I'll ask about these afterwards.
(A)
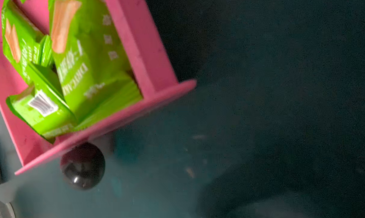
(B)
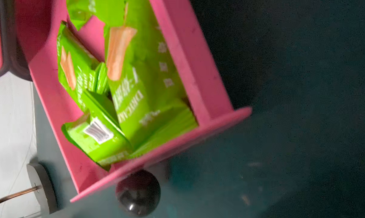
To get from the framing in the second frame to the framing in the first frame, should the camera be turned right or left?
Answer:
right
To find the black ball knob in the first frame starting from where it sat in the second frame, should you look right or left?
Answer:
left
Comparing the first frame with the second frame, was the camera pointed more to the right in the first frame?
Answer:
yes
